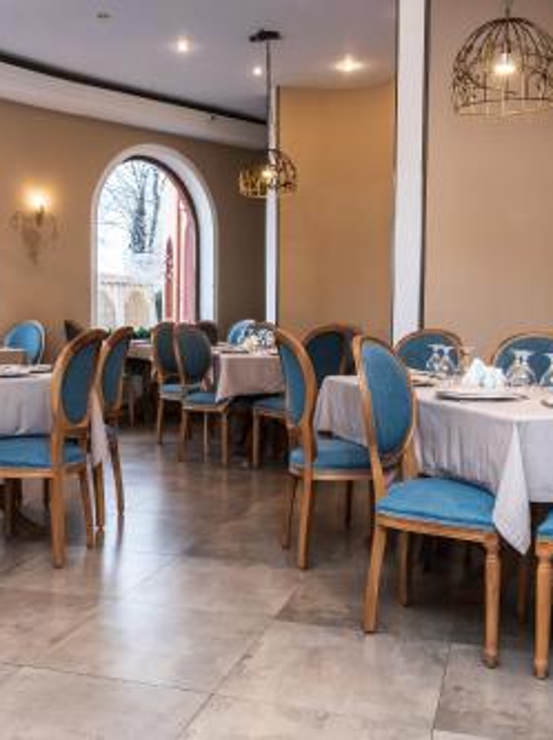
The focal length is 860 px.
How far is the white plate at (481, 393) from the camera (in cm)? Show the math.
Endpoints: (435, 394), (525, 395)
Actual size ≈ 32.3 cm
Apparent size = √((525 − 435)² + (395 − 394)²) = 90 px
Distance = focal length × actual size / apparent size = 860 × 32.3 / 90 = 308.6 cm
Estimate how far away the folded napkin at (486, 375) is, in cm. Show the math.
Endpoints: (461, 377), (505, 381)
Actual size ≈ 17.2 cm
Apparent size = √((505 − 461)² + (381 − 377)²) = 44 px
Distance = focal length × actual size / apparent size = 860 × 17.2 / 44 = 336.2 cm
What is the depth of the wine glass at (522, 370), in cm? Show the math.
Endpoints: (520, 349), (520, 387)
Actual size ≈ 15.0 cm
Apparent size = 387 − 349 = 38 px
Distance = focal length × actual size / apparent size = 860 × 15.0 / 38 = 339.5 cm
